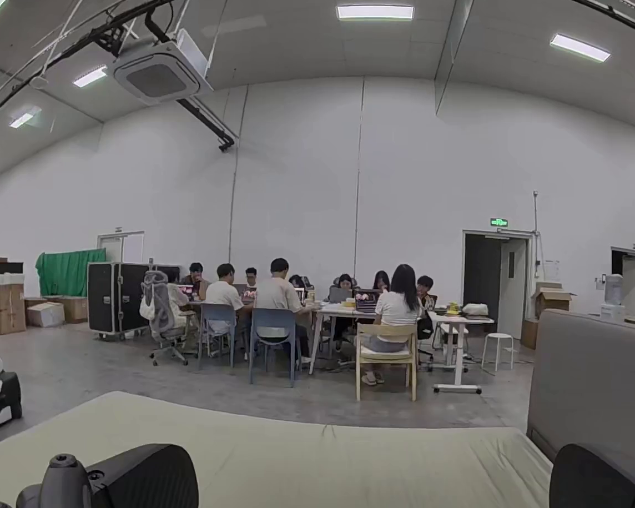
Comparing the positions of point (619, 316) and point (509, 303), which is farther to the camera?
point (509, 303)

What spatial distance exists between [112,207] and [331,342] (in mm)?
6542

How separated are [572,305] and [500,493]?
21.039 feet

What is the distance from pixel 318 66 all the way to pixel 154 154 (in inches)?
164.86

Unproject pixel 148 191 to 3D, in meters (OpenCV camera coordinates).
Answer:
(-3.976, -1.550, 6.807)

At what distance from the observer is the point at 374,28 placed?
4562 mm

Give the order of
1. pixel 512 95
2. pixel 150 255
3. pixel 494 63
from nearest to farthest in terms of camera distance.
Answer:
pixel 494 63
pixel 512 95
pixel 150 255

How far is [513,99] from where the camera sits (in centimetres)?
546.7

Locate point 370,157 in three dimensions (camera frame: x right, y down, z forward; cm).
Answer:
(97.1, -188.9, 593.7)

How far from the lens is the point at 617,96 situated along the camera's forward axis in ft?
13.537

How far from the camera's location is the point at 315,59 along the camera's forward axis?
5.652 metres

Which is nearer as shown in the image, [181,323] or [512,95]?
[181,323]

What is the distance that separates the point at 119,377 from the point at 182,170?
5.003 m

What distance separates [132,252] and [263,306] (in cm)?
538.9

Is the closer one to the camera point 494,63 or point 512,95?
point 494,63

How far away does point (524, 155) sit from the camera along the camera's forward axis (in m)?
5.363

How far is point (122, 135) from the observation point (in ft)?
23.282

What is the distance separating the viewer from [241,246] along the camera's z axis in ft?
20.527

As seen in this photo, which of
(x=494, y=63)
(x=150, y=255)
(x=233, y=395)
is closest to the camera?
(x=233, y=395)

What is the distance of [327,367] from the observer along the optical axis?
362.9cm

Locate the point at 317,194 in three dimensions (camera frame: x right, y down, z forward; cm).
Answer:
(-1.3, -115.2, 605.8)

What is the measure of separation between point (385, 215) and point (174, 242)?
4456mm

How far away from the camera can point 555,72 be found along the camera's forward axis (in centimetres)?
433.3
